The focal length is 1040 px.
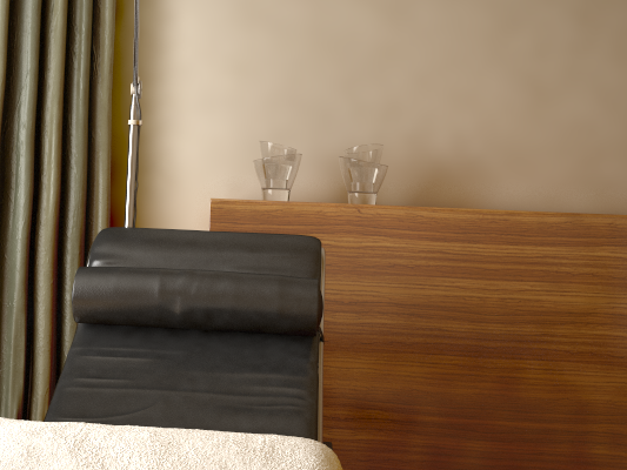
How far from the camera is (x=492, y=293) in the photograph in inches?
122

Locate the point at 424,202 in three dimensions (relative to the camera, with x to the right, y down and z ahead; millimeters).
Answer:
(367, -111, 3541)

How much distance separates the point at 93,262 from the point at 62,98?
895 mm

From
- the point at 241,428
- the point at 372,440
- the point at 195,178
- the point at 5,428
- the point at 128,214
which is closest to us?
the point at 5,428

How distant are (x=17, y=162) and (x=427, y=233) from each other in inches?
49.5

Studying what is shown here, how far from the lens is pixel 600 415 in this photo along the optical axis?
3103 mm

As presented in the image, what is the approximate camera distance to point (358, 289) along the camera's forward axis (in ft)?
10.2

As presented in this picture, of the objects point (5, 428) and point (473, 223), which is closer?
point (5, 428)

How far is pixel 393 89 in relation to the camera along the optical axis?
3544 mm

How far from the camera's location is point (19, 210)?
3103 millimetres

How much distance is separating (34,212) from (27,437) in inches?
74.2

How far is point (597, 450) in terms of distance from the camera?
3.10m

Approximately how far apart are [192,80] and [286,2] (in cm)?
42

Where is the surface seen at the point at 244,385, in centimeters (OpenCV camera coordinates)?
(-15, 32, 226)

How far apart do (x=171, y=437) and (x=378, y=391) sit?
67.3 inches

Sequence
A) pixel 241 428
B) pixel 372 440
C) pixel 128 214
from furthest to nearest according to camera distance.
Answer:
pixel 372 440 > pixel 128 214 > pixel 241 428

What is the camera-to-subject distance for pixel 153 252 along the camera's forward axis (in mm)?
2511

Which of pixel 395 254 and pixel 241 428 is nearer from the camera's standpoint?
pixel 241 428

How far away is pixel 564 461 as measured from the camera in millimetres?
3102

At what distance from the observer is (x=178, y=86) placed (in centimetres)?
354

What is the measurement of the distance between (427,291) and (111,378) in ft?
3.78

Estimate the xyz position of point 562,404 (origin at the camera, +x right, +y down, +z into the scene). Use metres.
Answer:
(0.70, 0.48, 3.10)

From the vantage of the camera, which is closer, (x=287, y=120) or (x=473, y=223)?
(x=473, y=223)
